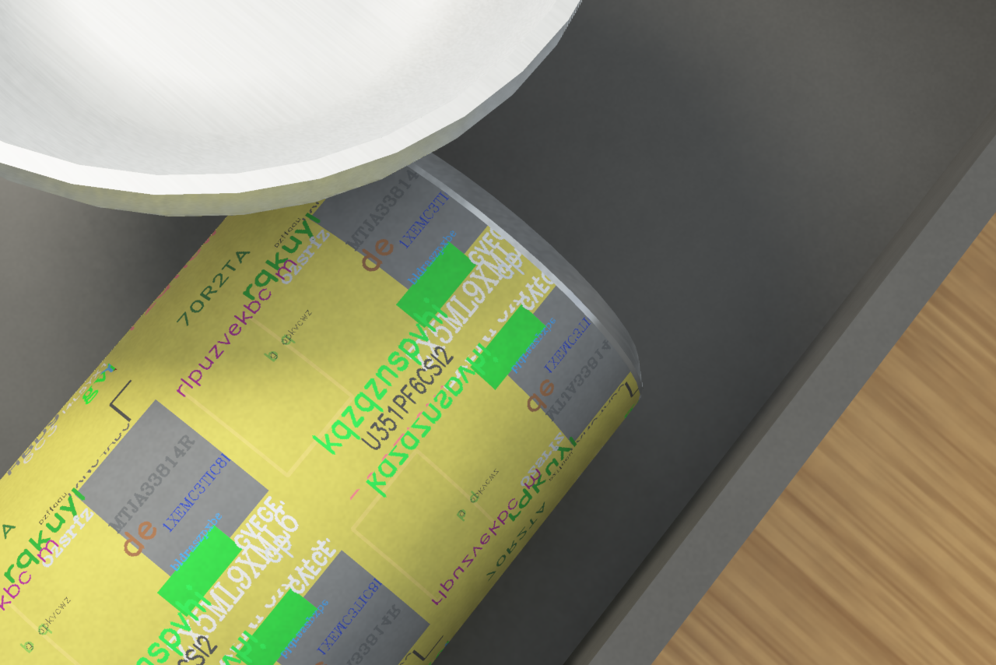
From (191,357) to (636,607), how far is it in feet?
0.252

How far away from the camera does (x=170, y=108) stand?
0.276 metres

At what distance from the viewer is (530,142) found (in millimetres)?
342

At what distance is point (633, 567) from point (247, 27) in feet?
0.404

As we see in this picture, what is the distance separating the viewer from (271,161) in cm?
26.7

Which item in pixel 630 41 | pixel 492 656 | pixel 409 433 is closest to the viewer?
pixel 409 433

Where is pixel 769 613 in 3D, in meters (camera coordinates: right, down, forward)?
(0.051, 0.053, 0.328)

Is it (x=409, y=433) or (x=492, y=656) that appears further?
(x=492, y=656)

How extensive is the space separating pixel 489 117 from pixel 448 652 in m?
0.105

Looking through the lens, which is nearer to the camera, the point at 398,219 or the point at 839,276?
the point at 398,219

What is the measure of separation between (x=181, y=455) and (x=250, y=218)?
42 mm

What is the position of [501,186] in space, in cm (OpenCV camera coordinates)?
(0.1, -2.9, 34.0)

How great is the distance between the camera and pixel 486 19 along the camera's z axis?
10.92 inches

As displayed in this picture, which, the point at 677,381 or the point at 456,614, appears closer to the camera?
the point at 456,614

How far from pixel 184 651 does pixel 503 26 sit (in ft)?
0.353

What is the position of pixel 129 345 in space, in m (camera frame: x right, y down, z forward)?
(-0.058, 0.002, 0.274)

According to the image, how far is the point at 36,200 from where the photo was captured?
33.7cm

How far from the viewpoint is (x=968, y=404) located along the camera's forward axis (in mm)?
337

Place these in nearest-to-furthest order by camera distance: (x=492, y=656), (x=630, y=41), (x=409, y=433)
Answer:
1. (x=409, y=433)
2. (x=492, y=656)
3. (x=630, y=41)

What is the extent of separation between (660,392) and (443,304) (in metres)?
0.084

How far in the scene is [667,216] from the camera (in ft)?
1.114

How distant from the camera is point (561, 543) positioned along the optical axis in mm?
327

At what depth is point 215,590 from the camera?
0.251 meters
